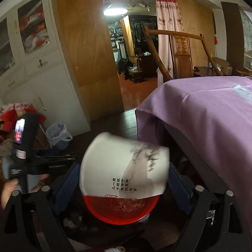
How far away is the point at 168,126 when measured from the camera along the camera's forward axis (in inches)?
11.71

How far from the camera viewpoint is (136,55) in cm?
321.4

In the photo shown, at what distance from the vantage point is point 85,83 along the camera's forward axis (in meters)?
1.397

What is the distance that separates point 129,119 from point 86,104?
616 mm

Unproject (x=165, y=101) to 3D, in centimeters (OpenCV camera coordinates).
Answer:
(9.0, -5.5, 25.5)

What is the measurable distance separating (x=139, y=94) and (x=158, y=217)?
7.063 feet

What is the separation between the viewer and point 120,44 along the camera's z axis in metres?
3.395

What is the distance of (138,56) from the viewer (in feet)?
9.460

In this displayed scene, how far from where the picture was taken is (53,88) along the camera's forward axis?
0.956 m

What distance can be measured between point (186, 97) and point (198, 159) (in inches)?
4.91

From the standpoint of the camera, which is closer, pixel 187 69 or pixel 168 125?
pixel 168 125

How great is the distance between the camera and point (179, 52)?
26.64 inches

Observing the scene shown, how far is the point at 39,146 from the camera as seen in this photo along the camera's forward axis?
862mm

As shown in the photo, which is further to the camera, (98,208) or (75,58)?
(75,58)

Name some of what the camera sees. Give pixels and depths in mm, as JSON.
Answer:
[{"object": "purple-clothed bench", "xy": [219, 132], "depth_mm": 138}]

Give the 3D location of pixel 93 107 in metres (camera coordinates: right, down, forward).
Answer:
(-0.459, -0.261, 1.608)

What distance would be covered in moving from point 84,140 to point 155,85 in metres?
2.081

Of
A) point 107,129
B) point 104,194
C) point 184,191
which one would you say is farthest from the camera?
point 107,129
